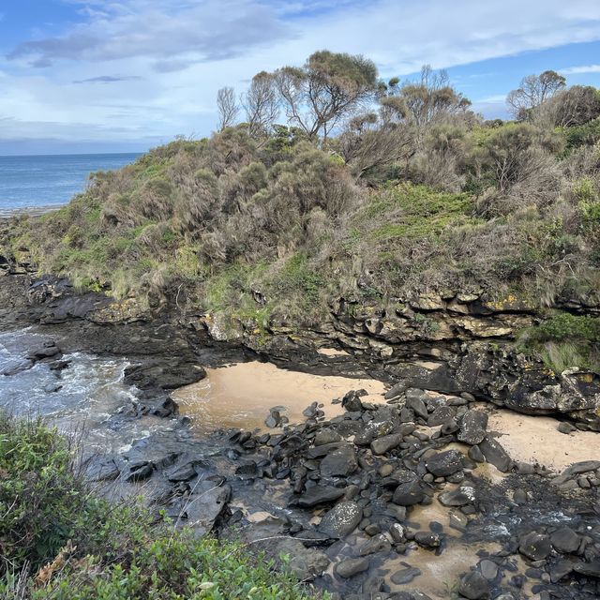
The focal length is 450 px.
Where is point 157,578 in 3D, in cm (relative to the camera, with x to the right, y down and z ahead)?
(-109, 212, 345)

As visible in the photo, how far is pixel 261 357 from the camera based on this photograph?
46.2 feet

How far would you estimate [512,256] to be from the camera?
12.2 metres

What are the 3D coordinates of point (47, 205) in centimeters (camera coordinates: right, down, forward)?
(-2750, -1025, 4934)

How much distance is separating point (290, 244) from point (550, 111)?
16.7m

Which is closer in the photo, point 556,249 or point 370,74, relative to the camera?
point 556,249

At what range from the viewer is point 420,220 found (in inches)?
625

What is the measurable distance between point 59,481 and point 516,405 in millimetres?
8983

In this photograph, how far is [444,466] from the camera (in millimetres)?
8367

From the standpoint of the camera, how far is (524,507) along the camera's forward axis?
295 inches

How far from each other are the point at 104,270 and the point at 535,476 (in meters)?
17.9

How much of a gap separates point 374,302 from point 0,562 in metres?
10.9

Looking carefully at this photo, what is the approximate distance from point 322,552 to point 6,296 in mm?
19874

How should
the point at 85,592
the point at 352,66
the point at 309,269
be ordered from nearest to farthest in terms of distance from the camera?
the point at 85,592 → the point at 309,269 → the point at 352,66

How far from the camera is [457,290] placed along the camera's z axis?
12398 millimetres

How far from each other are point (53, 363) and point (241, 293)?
6.28m

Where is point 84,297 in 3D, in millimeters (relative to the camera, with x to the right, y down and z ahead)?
(-8986, -98, 18938)

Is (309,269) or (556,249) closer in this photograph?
(556,249)

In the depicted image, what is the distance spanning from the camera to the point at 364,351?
13.0m

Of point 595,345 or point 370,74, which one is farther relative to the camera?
point 370,74

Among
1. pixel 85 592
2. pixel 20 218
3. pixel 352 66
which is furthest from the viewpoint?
pixel 20 218

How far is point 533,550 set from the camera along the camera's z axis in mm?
6465

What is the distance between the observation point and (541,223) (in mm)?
12734
